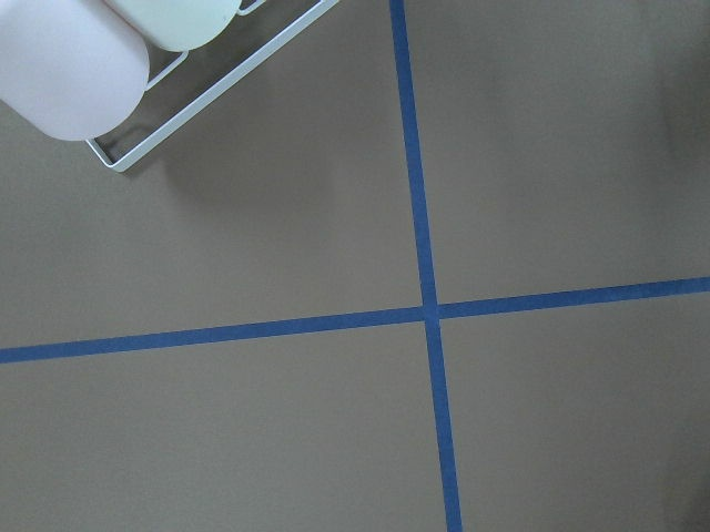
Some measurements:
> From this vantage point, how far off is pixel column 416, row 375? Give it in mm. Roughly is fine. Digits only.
345
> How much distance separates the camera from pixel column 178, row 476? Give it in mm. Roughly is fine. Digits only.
350
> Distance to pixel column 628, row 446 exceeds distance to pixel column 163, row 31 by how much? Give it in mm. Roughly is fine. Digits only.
76
